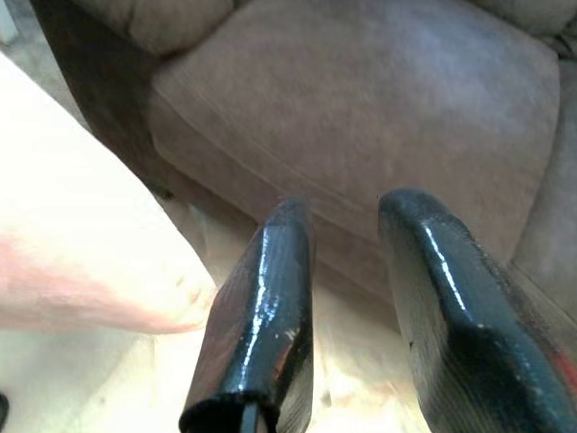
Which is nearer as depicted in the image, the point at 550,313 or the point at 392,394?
the point at 550,313

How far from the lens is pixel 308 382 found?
0.07 meters

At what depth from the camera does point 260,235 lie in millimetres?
73

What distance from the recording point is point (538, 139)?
0.54 meters

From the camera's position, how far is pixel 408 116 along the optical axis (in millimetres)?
481

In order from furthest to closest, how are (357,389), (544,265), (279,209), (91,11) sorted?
1. (357,389)
2. (544,265)
3. (91,11)
4. (279,209)

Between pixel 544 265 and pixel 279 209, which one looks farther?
pixel 544 265

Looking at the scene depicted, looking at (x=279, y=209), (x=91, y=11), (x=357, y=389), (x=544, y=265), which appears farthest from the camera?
(x=357, y=389)

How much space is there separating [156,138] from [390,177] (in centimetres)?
33.7

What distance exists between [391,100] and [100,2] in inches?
13.83

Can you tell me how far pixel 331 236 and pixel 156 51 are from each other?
1.079ft

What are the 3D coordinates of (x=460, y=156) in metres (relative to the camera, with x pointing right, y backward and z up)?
(0.219, -0.482, 0.077)

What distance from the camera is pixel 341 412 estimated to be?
2.388 ft

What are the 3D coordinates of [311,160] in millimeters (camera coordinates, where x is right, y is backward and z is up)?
(29, -477, 71)

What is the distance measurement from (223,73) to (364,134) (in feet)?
0.63

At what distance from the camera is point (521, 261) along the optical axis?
0.48m

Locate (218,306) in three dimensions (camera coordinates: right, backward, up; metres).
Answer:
(-0.012, -0.065, -0.015)

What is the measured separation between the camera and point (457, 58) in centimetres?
55.0

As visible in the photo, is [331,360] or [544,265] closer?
[544,265]

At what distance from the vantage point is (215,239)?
840 millimetres

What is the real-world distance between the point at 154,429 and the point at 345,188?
0.52 meters

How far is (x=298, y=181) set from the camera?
1.620 ft

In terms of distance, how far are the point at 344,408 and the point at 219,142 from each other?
55.6 centimetres
